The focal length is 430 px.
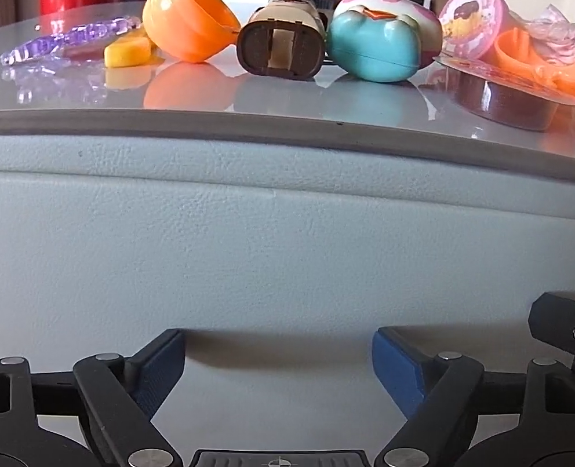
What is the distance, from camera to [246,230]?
126 mm

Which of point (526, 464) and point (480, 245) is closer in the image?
point (526, 464)

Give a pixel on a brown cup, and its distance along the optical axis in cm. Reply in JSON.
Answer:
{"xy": [505, 98], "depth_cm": 13.2}

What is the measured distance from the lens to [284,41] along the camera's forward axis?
0.14 m

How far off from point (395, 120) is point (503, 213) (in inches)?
1.78

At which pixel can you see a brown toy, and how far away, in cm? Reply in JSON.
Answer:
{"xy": [281, 40], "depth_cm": 14.3}

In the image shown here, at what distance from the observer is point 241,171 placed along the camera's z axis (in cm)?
11.7

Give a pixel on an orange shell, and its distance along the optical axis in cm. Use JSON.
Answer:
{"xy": [186, 15], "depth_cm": 14.4}

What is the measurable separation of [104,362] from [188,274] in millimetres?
47

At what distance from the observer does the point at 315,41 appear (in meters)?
0.14

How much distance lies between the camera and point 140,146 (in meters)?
0.11

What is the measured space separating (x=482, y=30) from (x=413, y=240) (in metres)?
0.15

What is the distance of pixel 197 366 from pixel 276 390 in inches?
1.28

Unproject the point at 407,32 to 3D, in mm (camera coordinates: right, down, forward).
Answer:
(44, -74, 143)

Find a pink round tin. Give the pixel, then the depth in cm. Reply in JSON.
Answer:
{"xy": [473, 20], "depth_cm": 20.6}

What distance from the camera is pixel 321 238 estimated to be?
0.417ft

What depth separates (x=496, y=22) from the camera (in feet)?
0.63

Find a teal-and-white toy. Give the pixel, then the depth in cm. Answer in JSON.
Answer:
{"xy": [378, 34], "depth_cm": 14.5}

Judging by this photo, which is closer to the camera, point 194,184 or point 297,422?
point 194,184

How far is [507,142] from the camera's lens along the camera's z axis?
0.12 meters

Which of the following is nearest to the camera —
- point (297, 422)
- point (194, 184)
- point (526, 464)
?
point (526, 464)

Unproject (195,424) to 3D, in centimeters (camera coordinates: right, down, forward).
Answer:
(-4.1, 8.5, 17.7)
